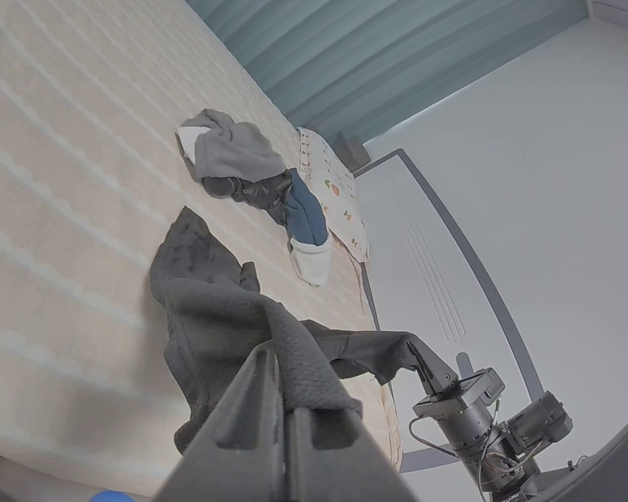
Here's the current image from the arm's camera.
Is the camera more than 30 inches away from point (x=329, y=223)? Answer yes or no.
Yes
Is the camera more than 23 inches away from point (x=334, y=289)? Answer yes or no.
Yes
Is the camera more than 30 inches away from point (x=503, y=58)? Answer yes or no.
Yes
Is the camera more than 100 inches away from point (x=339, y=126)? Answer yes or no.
No
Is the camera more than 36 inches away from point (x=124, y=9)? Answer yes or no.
No
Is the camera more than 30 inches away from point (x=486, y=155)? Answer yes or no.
Yes
